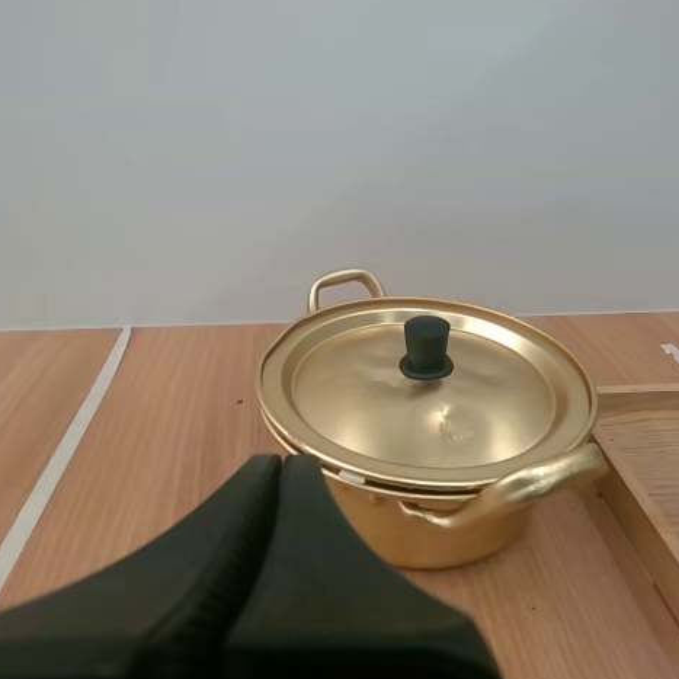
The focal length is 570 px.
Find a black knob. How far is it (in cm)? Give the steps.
Pixel: (425, 348)
Edge pixels: (426, 316), (426, 380)
Span in the image = 380 - 316 = 64 px
True span: about 3.2 cm
Distance = focal length * true span / span in the image = 570 * 3.2 / 64 = 28.5 cm
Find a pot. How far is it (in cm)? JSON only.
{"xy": [451, 500], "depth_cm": 21.7}
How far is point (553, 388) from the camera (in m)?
0.29
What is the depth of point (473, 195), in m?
0.45
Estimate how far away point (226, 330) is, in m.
0.48
